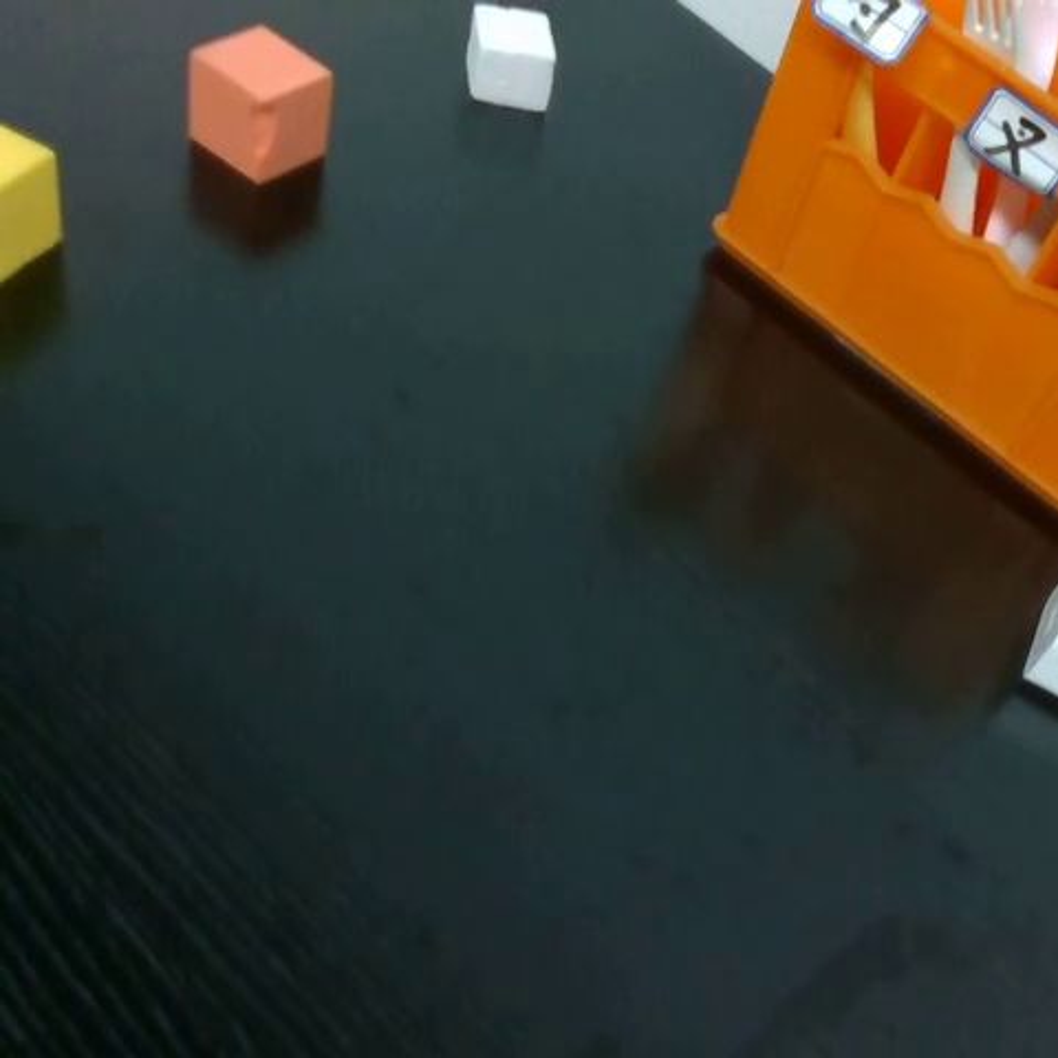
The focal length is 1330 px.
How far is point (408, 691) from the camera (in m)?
0.39
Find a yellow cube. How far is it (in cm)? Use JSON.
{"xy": [31, 230], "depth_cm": 43.7}
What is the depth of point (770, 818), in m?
0.40
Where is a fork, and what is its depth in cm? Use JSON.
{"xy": [957, 192], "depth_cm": 49.8}
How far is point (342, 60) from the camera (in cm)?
56.8
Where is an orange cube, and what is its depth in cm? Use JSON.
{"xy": [261, 98], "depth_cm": 48.6}
